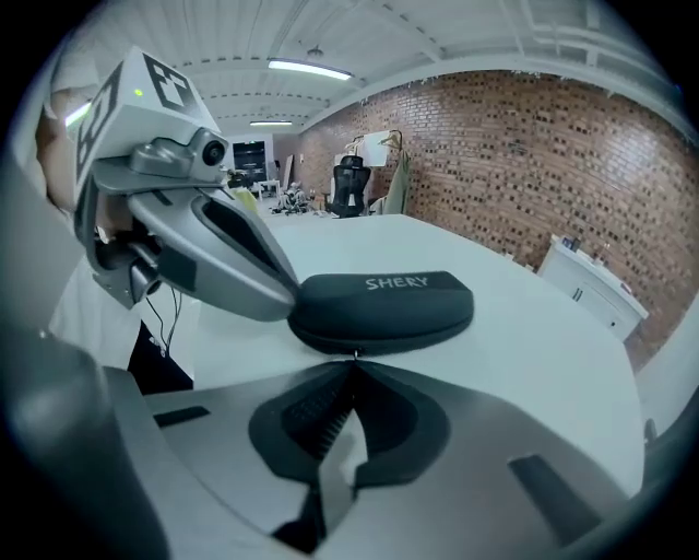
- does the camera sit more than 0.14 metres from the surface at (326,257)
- Yes
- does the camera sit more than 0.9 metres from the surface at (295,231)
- No
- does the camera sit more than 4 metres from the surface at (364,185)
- No
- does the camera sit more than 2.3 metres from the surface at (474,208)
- No
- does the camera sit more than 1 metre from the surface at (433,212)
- Yes
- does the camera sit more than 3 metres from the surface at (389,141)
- No
